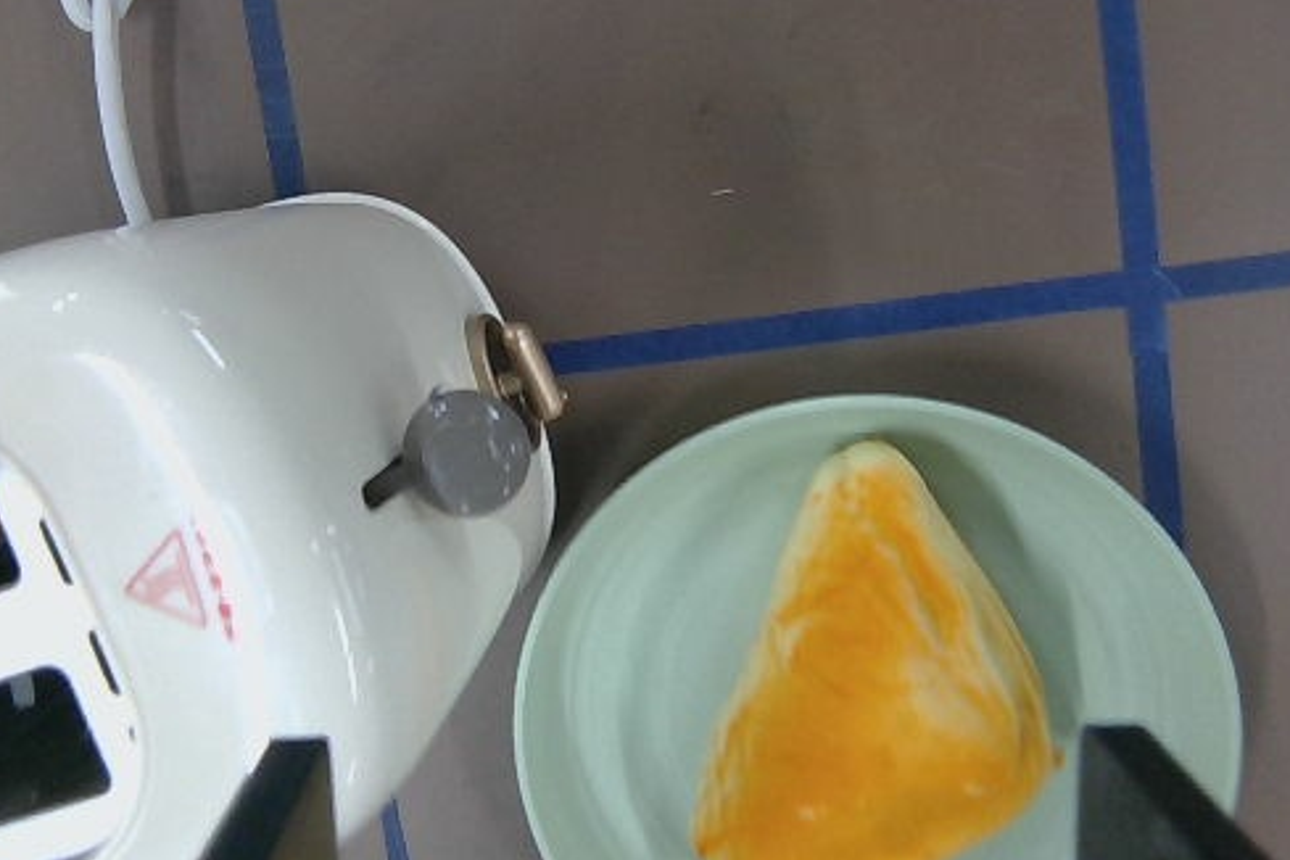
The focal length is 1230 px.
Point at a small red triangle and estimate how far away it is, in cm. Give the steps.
Pixel: (164, 584)
Opposite edges: (148, 558), (202, 604)
Apparent span = √((202 - 148)² + (604 - 558)²) = 71 px
Actual span ≈ 1.2 cm
Depth = focal length × actual span / apparent span = 1230 × 1.2 / 71 = 20.8 cm
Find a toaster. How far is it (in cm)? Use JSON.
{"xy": [117, 724], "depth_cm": 21.8}
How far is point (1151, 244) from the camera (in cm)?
33.7
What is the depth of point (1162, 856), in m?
0.123
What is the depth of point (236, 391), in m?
0.205
